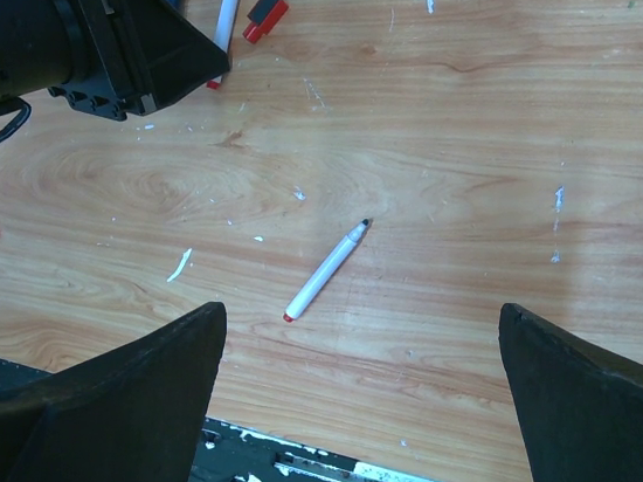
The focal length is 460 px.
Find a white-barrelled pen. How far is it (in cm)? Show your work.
Location: (351, 239)
Opposite edges: (286, 320), (367, 219)
Span in the image = √((367 - 286)² + (320 - 219)²) = 129 px
True span ≈ 8.6 cm
Depth = focal length · true span / span in the image = 460 · 8.6 / 129 = 30.7 cm
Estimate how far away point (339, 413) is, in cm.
30.0
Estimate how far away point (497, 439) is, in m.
0.267
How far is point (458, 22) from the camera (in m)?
0.259
